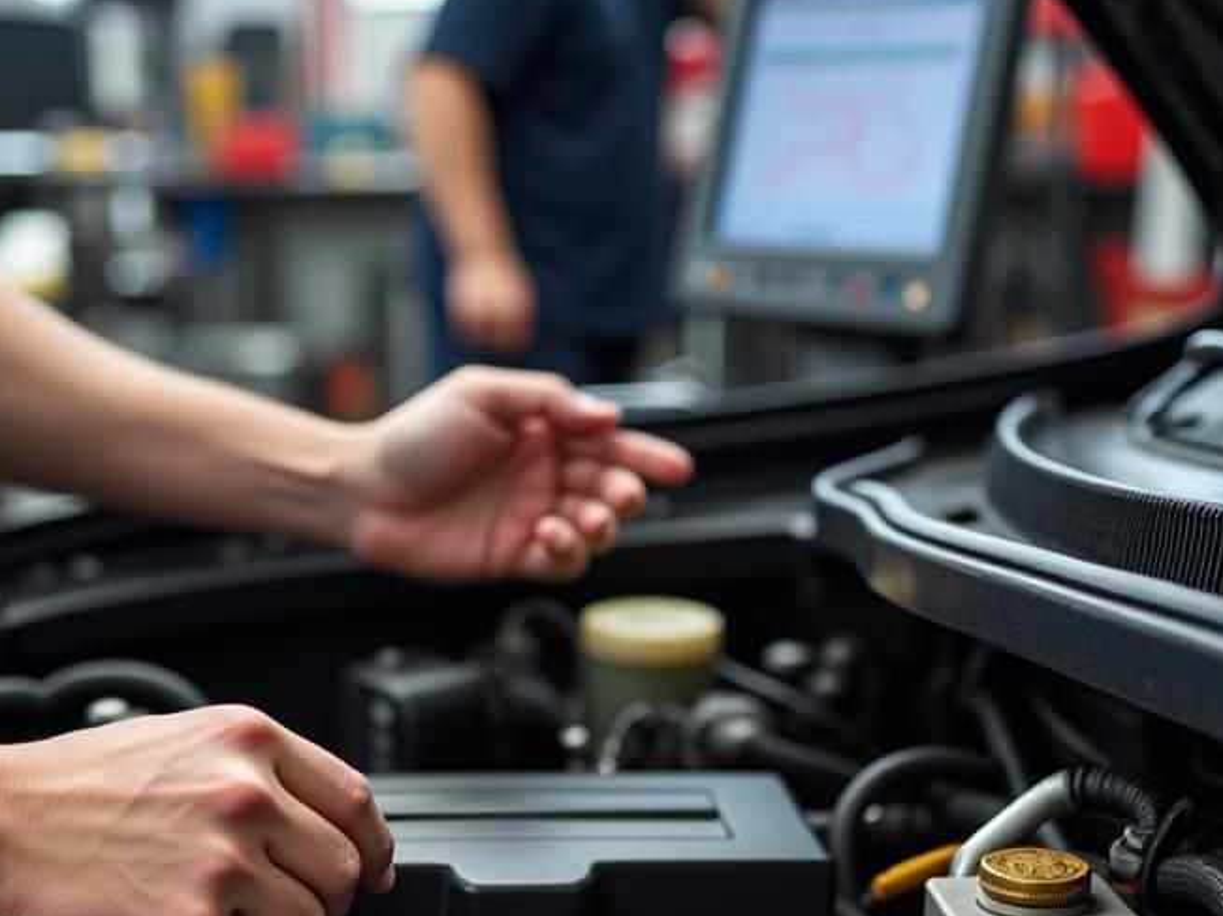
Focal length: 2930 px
How broad is the yellow container at pixel column 646, row 655?
Answer:
8 centimeters
Please, the length of the brass oil cap at pixel column 1033, row 879?
Answer:
4 centimeters
Depth check: which is nearer the camera, the yellow container at pixel column 646, row 655 or the brass oil cap at pixel column 1033, row 879?
Answer:
The brass oil cap
How far apart, point to point, are the brass oil cap at pixel column 1033, row 879 and the yellow container at pixel column 646, row 655?
Answer:
43 centimeters
